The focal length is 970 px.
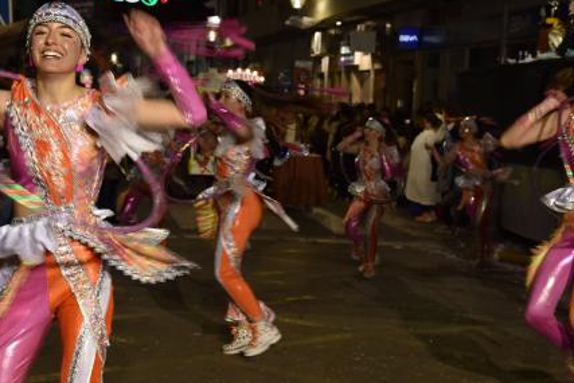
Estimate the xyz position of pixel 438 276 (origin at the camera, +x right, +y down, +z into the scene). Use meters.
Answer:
(1.55, 0.87, 9.95)

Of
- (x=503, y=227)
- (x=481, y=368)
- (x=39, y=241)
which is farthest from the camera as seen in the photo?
(x=503, y=227)

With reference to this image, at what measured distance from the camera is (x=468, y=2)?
825 inches

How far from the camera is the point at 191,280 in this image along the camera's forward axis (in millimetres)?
9258

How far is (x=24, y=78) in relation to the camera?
376 centimetres

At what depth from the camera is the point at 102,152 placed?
3.72 meters

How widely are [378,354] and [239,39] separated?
241 centimetres

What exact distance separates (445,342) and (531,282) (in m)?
1.70

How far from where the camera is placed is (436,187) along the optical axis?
1502 cm

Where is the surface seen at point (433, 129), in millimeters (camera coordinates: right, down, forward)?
(2274, -960, 15109)

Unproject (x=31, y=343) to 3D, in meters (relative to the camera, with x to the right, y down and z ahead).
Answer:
(-0.93, 0.55, 3.51)

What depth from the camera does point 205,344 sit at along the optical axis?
6.81 meters

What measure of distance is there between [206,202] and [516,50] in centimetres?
1332

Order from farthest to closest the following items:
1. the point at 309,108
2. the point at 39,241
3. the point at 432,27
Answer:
the point at 432,27 → the point at 309,108 → the point at 39,241

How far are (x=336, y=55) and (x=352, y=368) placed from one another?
25.9m

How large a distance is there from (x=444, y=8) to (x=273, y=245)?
40.3 ft

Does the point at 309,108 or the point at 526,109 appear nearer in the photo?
the point at 309,108

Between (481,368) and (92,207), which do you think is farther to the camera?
(481,368)

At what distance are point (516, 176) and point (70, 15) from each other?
32.6 ft

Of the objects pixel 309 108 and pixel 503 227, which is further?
pixel 503 227

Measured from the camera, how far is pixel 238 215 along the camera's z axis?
675 cm

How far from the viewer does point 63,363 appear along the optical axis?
353cm

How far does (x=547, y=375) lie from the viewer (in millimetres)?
6251
